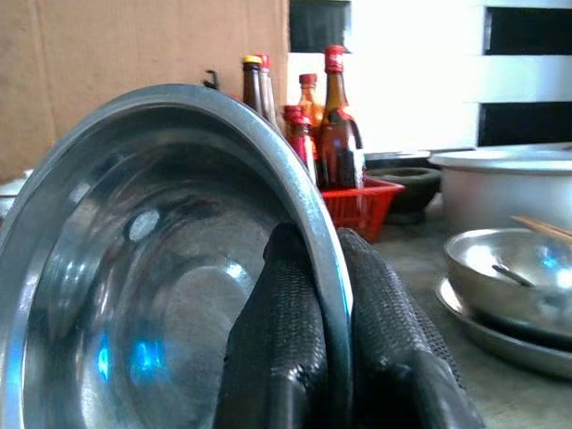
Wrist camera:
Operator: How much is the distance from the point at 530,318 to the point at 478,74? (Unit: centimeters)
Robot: 72.4 centimeters
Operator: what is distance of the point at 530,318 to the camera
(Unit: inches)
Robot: 9.1 inches
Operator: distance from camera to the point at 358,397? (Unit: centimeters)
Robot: 6.1 centimeters
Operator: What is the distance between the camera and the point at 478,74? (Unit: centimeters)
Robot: 80.0 centimeters
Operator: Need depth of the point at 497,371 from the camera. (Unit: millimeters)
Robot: 253 millimeters
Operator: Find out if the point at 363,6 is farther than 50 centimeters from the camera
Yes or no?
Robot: Yes
